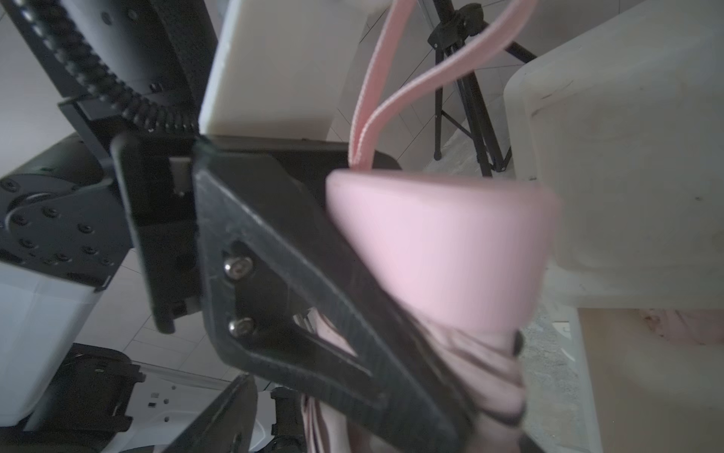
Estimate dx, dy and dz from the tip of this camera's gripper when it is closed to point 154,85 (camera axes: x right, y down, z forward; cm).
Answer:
(-9.8, -12.1, 2.9)

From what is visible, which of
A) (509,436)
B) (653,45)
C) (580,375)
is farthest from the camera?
(653,45)

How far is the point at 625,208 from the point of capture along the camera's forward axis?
172 mm

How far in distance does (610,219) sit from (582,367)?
0.10 metres

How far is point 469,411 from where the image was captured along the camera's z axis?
0.05 m

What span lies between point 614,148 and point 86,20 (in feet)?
1.07

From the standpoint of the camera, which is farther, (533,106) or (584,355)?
(533,106)

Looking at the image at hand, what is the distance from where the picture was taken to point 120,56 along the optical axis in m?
0.12

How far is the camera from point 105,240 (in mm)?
150

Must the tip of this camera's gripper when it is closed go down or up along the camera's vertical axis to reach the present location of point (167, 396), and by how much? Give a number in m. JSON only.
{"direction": "down", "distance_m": 0.147}

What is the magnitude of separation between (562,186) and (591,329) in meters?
0.10

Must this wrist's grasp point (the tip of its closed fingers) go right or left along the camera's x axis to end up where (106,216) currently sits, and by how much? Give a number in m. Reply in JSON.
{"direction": "left", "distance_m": 0.141}

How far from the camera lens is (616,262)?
6.19 inches

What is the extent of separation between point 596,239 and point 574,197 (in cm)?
3.7

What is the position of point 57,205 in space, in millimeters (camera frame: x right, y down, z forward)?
(-155, -17, 133)

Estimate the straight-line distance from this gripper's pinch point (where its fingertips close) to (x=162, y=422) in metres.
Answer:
0.37

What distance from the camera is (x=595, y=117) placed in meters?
0.21

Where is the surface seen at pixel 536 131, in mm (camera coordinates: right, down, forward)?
(178, -96, 244)

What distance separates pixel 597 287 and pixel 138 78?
10.72 inches

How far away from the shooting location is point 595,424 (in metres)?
0.14

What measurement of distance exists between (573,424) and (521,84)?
1.196ft

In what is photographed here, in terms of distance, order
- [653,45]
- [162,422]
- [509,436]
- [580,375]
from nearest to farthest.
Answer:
[509,436] → [580,375] → [653,45] → [162,422]

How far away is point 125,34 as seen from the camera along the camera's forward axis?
0.11 meters

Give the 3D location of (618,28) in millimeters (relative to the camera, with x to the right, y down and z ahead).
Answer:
(215, -158, 204)

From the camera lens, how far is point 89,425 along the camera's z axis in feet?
0.87

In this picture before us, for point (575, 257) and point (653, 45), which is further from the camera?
point (653, 45)

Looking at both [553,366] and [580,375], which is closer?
[580,375]
